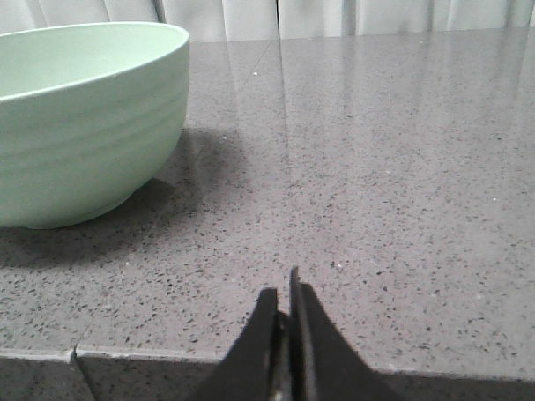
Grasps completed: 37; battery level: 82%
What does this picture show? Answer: A pale green bowl sits on a speckled grey stone-like surface, with a dark gripper poking in at the bottom edge.
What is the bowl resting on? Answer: The bowl is on a speckled grey surface.
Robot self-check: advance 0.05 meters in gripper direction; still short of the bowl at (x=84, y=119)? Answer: Yes.
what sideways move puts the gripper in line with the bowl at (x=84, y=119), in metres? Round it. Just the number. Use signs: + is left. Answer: 0.10
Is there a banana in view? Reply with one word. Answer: No
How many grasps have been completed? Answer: 37 grasps
